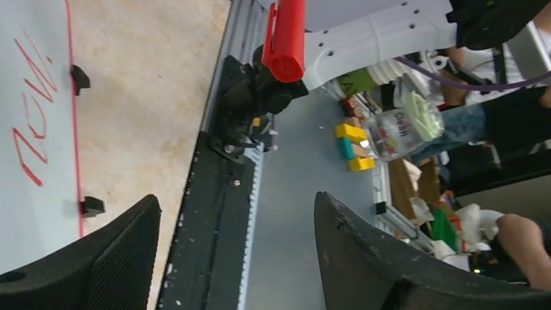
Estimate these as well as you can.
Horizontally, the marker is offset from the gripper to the right.
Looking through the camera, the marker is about 141 mm away.
